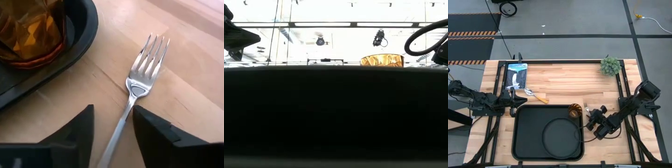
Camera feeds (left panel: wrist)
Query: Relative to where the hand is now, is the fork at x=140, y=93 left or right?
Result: To bring the tool in line with the fork at x=140, y=93, nudge it right.
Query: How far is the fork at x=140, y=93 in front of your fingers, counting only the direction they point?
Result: The along-axis distance from the fingertips to the fork at x=140, y=93 works out to 1.5 centimeters.
